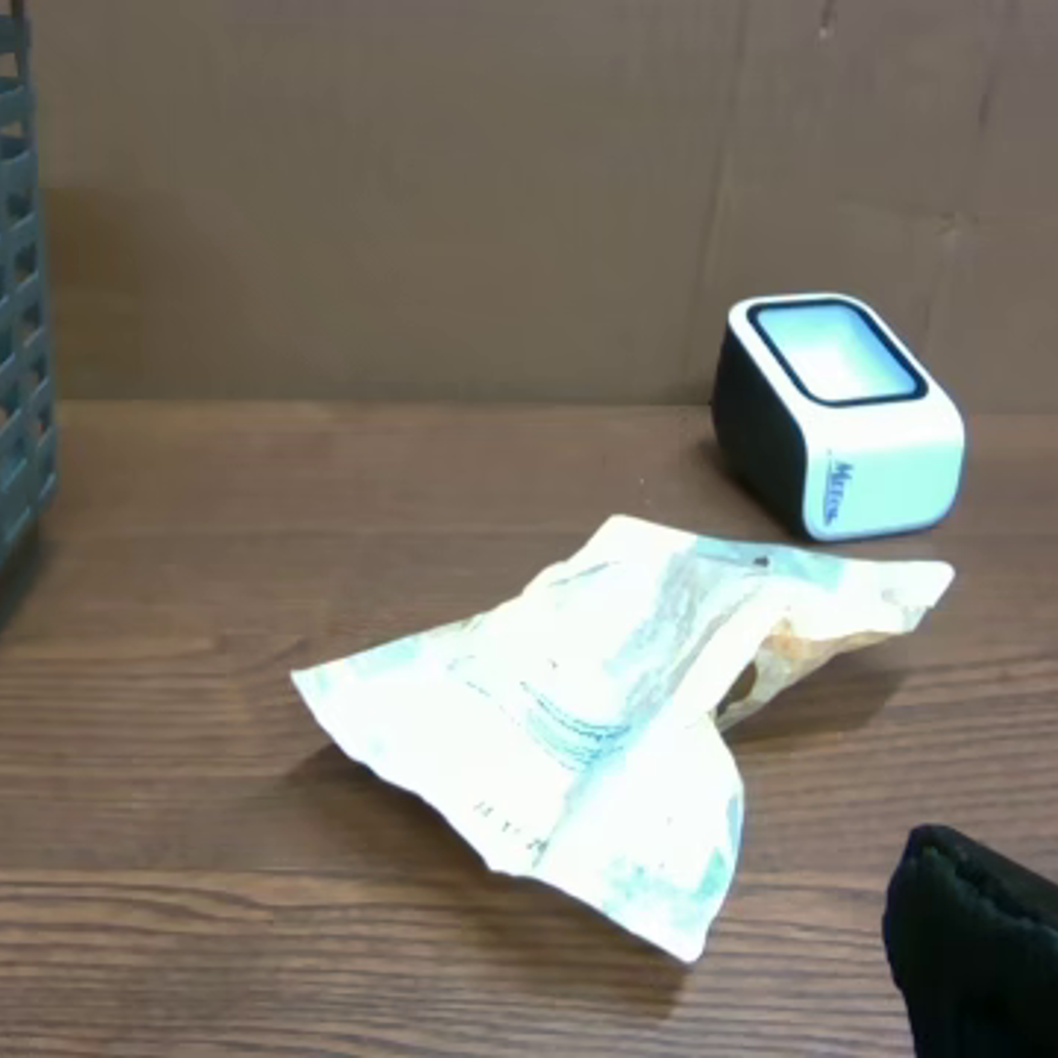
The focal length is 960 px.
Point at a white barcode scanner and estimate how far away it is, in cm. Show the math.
Pixel: (836, 412)
Edges: (715, 417), (959, 417)
Size in pixels = 959 - 715 = 244 px
Actual size ≈ 11.9 cm
Depth = focal length × actual size / size in pixels = 960 × 11.9 / 244 = 46.8 cm
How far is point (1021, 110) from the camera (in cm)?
53.2
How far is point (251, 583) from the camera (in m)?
0.437
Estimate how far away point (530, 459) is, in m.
0.548
